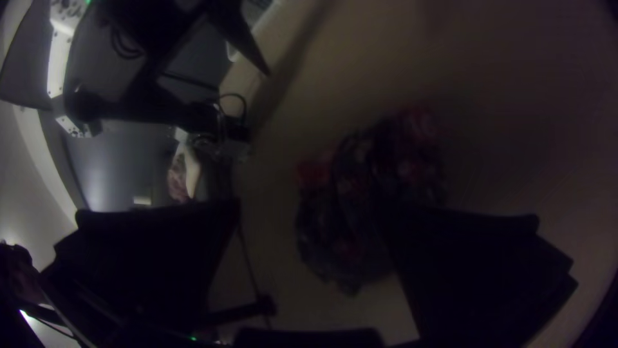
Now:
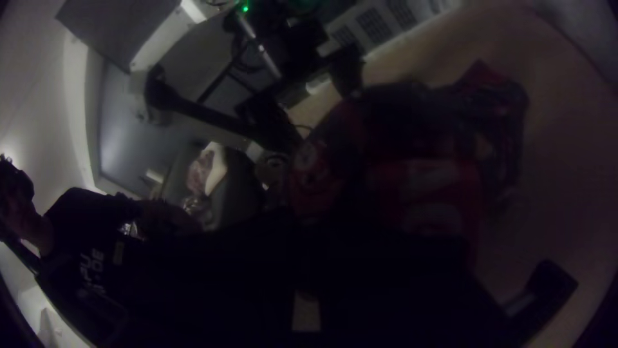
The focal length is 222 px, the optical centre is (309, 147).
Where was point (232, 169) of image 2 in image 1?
[204, 164]
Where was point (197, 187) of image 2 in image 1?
[180, 194]
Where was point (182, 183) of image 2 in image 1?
[167, 196]
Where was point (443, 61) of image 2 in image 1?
out of view
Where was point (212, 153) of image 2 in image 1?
[182, 156]
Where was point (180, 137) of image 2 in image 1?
[150, 153]
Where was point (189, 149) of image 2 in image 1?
[160, 160]
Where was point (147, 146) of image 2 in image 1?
[123, 175]
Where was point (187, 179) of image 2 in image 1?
[169, 190]
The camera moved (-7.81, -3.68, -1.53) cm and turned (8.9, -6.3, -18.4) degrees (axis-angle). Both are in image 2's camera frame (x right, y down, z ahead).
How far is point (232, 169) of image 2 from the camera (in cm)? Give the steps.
Match in image 1: (204, 164)
Lens distortion: too large to triangulate
Depth by eye ≈ 184.8 cm
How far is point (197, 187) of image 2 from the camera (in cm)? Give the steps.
Match in image 1: (180, 194)
Lens distortion: too large to triangulate
Depth by eye ≈ 194.1 cm
